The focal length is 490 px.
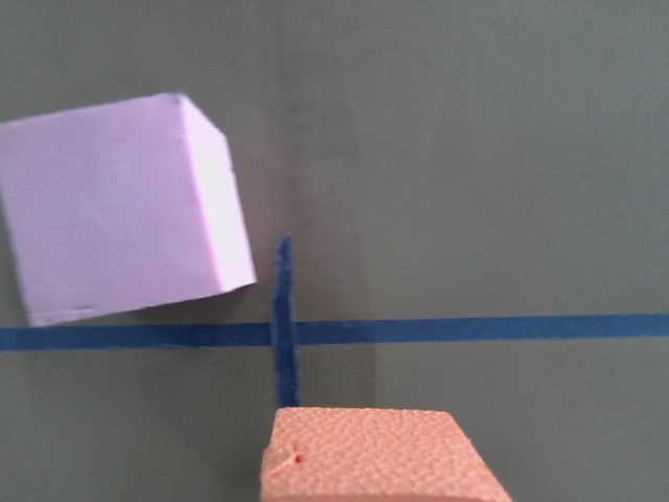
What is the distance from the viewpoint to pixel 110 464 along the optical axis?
201mm

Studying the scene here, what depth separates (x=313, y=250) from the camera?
200 mm

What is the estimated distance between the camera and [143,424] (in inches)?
7.92

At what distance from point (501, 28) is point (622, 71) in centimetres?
5.4

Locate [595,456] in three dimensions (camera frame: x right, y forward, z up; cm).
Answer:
(10.9, 20.2, -8.5)

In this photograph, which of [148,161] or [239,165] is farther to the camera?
[239,165]

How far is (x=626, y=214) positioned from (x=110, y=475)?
24.1cm

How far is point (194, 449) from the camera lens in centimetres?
20.1

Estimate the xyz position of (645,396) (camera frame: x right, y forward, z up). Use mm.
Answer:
(130, 202, -60)

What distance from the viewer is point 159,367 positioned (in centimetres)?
20.1

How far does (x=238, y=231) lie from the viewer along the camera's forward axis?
0.190 metres

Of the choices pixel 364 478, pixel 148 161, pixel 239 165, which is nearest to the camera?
pixel 364 478

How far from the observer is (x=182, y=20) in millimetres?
198

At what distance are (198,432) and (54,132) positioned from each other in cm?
12.8

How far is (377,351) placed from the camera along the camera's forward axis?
0.658 feet

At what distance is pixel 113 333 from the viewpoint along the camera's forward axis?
0.201m

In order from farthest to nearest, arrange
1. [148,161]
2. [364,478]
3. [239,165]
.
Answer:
1. [239,165]
2. [148,161]
3. [364,478]

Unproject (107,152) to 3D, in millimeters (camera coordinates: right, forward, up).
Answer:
(-66, 141, 29)

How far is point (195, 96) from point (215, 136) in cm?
2.8

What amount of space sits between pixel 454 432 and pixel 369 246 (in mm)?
88

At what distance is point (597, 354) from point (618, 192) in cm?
6.8

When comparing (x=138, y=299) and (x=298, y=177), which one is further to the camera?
(x=298, y=177)

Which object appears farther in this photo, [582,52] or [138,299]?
[582,52]
